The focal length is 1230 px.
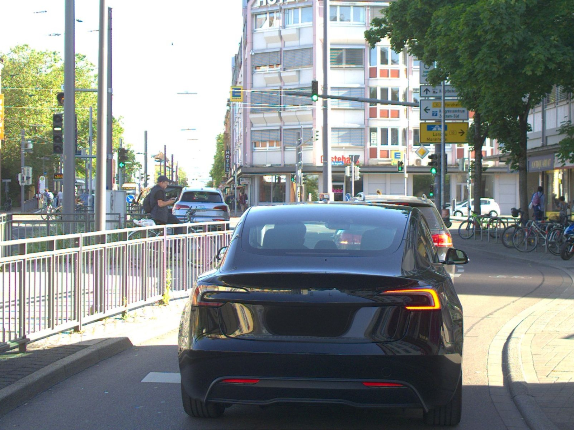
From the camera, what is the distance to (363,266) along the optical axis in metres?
7.36

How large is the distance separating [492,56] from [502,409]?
1993cm

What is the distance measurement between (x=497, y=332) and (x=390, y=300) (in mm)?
6493

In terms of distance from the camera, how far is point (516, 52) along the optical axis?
91.9ft

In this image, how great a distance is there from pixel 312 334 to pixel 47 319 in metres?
4.02

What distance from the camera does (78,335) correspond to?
11533 millimetres

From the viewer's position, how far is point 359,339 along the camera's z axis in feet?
23.8

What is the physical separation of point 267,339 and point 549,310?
9.39m

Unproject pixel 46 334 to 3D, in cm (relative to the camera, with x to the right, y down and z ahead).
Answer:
(-206, 102, 1050)

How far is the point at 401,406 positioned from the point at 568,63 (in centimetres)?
2171

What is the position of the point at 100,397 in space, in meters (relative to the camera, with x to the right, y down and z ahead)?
(-1.36, 1.33, 8.97)

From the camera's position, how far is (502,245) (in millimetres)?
37039

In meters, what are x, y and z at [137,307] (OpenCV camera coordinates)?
(-1.60, 0.98, 13.06)

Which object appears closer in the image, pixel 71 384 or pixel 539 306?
pixel 71 384

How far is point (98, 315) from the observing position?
12.2 metres

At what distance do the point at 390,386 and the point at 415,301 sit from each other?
21.6 inches

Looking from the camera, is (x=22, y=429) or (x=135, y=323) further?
(x=135, y=323)

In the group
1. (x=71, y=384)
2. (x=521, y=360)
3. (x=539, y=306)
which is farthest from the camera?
(x=539, y=306)

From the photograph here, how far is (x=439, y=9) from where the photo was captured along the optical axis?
35.1 m

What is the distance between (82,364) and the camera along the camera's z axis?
9970mm

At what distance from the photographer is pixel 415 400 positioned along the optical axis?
7271mm

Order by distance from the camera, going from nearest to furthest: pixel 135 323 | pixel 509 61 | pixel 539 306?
pixel 135 323
pixel 539 306
pixel 509 61
